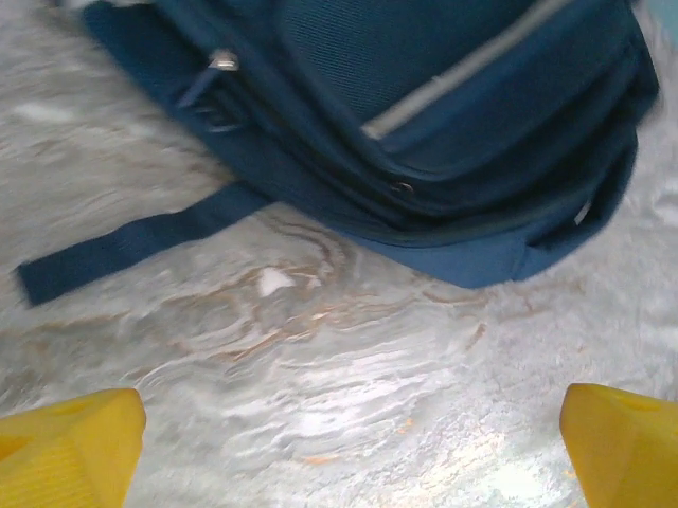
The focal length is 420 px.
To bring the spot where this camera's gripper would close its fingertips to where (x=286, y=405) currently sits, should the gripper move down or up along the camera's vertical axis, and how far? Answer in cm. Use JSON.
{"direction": "down", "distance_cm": 5.7}

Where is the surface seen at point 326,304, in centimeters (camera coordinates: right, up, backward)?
(-1.2, -3.3, -27.5)

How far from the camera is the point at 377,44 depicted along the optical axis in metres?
0.246

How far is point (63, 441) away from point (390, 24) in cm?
26.0

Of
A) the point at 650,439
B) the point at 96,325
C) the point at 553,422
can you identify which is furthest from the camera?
the point at 553,422

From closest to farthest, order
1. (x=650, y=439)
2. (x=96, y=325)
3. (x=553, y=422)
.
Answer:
(x=650, y=439), (x=96, y=325), (x=553, y=422)

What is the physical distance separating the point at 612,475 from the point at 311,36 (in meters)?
0.242

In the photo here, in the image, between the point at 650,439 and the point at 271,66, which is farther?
the point at 271,66

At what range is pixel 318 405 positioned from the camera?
0.844ft

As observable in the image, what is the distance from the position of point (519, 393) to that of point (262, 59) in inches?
10.96

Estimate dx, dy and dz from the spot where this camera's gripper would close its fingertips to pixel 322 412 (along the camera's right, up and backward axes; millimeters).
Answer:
(-15, -63, -164)

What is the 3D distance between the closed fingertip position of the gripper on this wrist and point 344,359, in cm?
17.9

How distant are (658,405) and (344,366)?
204mm

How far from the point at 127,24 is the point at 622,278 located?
40.5 centimetres

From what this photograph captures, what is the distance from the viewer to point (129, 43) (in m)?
0.242

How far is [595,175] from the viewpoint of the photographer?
10.71 inches

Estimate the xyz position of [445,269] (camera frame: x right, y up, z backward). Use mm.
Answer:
(63, -9, -259)

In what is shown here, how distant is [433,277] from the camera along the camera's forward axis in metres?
0.299

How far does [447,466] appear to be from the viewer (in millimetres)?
267

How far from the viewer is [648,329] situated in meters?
0.336

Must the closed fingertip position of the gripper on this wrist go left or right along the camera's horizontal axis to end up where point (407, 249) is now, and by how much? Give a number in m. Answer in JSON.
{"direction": "right", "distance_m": 0.036}

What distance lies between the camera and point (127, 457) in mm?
88

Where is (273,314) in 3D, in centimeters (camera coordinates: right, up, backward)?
(-4.5, -3.8, -26.4)

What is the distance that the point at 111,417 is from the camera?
82 millimetres

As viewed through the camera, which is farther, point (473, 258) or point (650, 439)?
point (473, 258)

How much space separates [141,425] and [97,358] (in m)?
0.170
